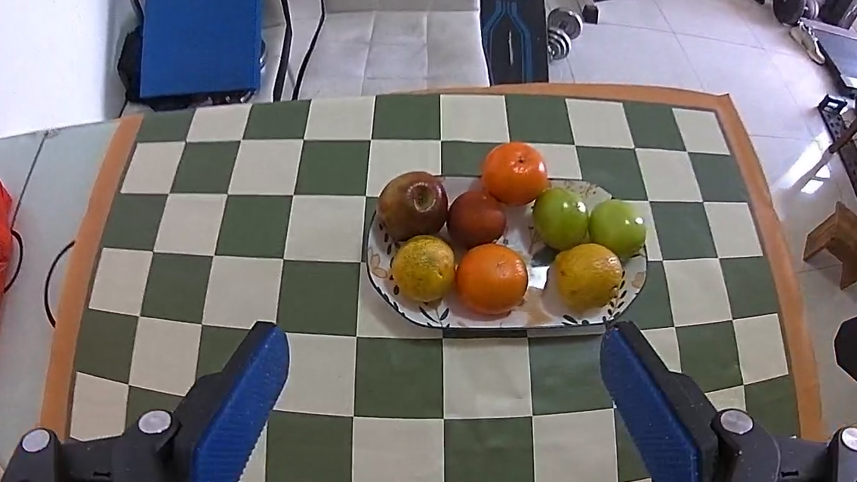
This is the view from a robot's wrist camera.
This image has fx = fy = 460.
The real width of the brown fruit located at (411, 205) is roughly 6.4 cm.
In camera coordinates, the oval patterned plate has a depth of 42.5 cm.
The brown fruit located at (411, 205) sits 40.9 cm from the camera.
